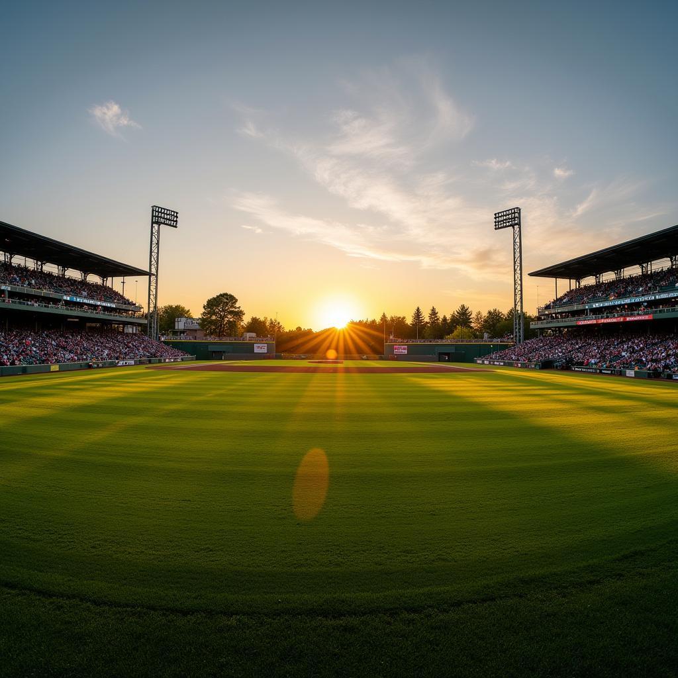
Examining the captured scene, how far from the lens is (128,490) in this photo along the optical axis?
754 cm

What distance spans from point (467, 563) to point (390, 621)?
1.49m

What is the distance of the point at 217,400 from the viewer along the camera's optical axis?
18.8 m

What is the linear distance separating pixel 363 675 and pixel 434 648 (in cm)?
72

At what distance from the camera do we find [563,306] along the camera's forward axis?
6097 centimetres

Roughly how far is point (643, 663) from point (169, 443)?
1029 cm

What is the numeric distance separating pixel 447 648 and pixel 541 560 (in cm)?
214

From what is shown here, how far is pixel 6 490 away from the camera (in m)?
7.50

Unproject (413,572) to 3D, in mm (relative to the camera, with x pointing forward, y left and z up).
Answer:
(4883, -908, -2845)

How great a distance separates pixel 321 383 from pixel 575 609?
2497 cm

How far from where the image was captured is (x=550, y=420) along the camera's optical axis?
14.3m

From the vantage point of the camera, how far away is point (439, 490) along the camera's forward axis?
761cm

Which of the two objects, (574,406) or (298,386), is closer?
(574,406)

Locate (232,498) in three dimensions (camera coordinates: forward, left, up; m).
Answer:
(7.21, 1.92, -2.88)

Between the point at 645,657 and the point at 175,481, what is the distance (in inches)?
295

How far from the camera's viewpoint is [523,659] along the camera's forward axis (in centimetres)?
357

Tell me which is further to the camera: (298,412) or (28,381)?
(28,381)

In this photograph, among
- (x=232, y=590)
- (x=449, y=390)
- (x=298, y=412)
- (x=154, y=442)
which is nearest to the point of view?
(x=232, y=590)

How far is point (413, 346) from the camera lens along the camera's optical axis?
7469 cm

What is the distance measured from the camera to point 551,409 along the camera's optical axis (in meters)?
16.8

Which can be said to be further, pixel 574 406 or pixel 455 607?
pixel 574 406

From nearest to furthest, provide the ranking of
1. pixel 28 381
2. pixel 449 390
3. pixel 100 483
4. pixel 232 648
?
1. pixel 232 648
2. pixel 100 483
3. pixel 449 390
4. pixel 28 381

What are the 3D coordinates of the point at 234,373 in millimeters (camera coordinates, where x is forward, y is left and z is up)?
(38312, 10038, -3261)
